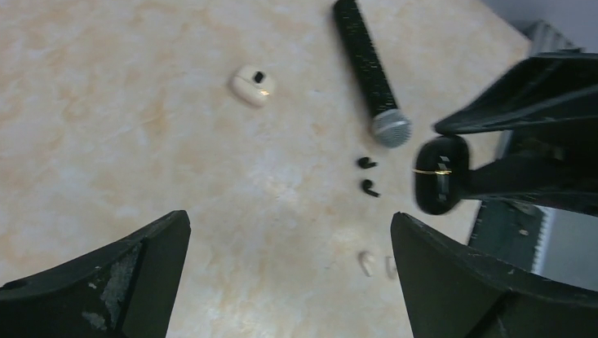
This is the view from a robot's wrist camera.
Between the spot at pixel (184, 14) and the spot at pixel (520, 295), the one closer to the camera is the spot at pixel (520, 295).
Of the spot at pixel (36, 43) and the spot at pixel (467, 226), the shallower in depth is the spot at pixel (36, 43).
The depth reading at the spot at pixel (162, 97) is 42 cm.
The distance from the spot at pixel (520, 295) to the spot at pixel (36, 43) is 50 cm.
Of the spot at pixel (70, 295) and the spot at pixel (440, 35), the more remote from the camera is the spot at pixel (440, 35).
